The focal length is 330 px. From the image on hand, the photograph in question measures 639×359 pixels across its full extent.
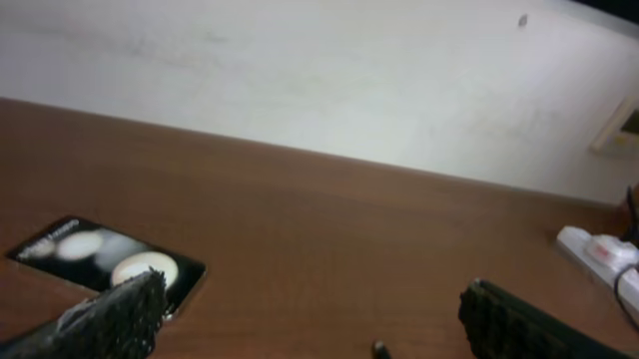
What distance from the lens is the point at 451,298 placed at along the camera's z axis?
403mm

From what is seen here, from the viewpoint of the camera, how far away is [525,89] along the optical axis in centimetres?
66.4

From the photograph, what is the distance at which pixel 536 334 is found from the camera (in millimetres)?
69

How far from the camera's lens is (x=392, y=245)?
18.39 inches

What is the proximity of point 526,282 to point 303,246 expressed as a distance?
1.121ft

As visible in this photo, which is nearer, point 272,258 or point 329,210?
point 272,258

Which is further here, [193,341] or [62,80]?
[62,80]

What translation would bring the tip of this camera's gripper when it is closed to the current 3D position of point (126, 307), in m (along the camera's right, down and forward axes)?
(-0.045, -0.003, -0.019)

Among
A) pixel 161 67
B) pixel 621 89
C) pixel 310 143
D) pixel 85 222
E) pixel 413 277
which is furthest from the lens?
pixel 621 89

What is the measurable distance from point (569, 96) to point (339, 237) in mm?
618

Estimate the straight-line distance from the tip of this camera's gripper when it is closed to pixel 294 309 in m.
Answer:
0.253

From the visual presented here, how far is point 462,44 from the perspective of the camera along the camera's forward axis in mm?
595

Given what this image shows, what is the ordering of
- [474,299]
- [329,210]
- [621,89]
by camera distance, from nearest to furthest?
[474,299] → [329,210] → [621,89]

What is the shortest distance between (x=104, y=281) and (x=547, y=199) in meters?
0.922

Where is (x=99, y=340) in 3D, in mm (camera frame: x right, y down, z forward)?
(-47, 34, 68)

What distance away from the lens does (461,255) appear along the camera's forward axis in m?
0.492

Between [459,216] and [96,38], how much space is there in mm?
681

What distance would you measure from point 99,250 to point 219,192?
0.171 meters

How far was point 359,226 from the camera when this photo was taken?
1.591ft

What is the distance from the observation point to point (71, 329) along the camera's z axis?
2.44 inches

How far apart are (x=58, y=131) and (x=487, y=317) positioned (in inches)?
23.68

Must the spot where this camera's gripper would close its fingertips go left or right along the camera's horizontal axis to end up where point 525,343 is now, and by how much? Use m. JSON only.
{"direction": "right", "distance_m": 0.047}

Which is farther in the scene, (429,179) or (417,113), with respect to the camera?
(429,179)

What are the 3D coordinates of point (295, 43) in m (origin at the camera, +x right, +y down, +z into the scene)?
(-0.043, -0.233, 0.550)

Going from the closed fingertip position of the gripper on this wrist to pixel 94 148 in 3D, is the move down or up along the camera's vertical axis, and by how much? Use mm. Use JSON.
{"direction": "up", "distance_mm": 81}

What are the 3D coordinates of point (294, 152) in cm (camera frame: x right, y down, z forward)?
(-5.2, -5.6, 64.2)

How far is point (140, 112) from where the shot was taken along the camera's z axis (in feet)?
1.866
